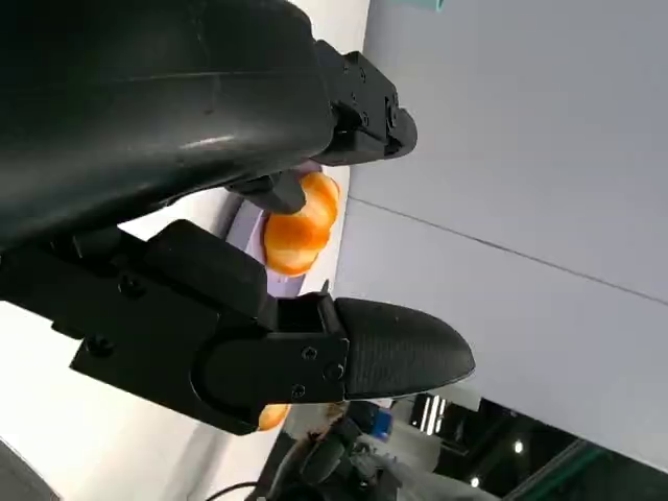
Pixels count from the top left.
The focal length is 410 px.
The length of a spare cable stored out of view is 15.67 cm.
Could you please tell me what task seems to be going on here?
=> A robotic gripper seems to be handling or reaching for bread on a table.
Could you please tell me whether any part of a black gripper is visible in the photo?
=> Yes, parts of a black gripper are visible.
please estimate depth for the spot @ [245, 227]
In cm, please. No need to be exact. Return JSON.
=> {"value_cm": 29}
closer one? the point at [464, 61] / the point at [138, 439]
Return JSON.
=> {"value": "point at [138, 439]"}
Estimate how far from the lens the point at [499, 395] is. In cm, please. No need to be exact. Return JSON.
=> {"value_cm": 77}
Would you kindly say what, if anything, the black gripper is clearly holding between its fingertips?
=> Nothing clearly between its fingertips
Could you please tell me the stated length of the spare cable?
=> 15.67 cm
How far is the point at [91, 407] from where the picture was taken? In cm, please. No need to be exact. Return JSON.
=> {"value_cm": 22}
